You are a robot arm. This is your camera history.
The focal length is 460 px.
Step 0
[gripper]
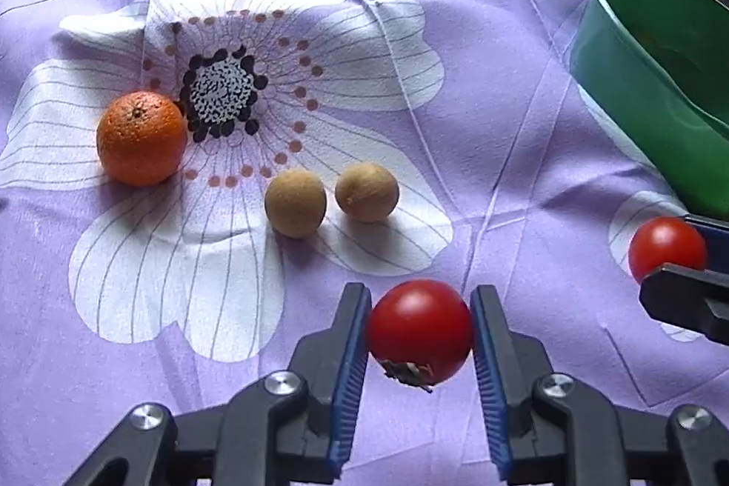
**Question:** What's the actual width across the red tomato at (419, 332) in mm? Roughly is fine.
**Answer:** 26

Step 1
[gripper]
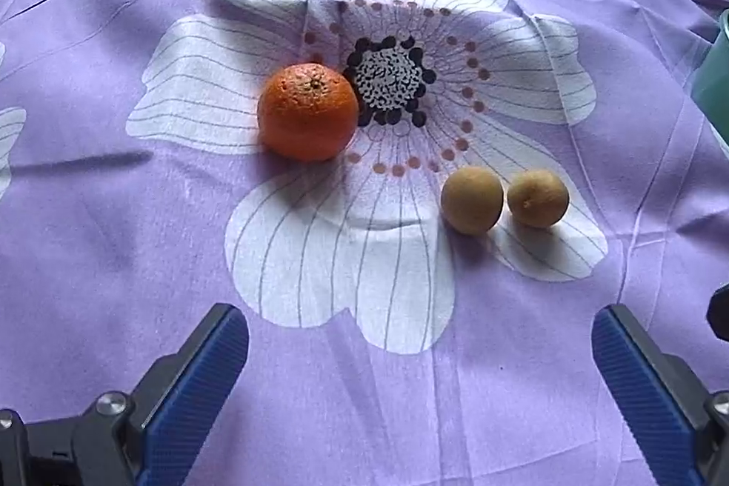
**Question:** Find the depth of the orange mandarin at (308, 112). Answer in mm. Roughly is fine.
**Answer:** 167

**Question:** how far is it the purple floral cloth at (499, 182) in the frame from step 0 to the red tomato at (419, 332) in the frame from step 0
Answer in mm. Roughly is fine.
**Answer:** 128

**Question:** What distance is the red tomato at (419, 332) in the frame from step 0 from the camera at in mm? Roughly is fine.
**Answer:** 103

